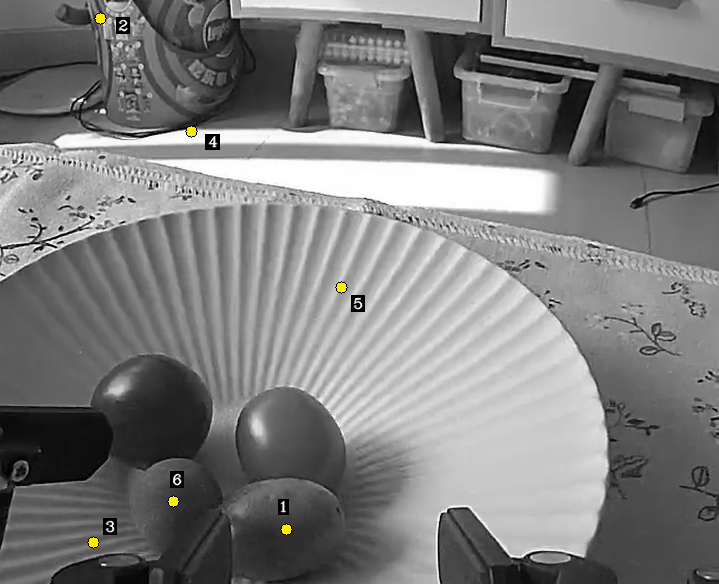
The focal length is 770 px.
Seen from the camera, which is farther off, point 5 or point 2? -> When point 5 and point 2 are compared by camera distance, the farther is point 2.
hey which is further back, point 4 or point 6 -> Comparing point 6 and point 4, the more distant object is point 4.
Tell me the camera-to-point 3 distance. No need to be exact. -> From where the picture was taken, point 3 is about 20 centimeters away.
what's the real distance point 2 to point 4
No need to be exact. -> The distance separating point 2 and point 4 is roughly 25 centimeters.
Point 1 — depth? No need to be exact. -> The distance between the lens and point 1 is 18 centimeters.
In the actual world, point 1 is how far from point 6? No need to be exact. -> Between point 1 and point 6, the distance is 3 centimeters.
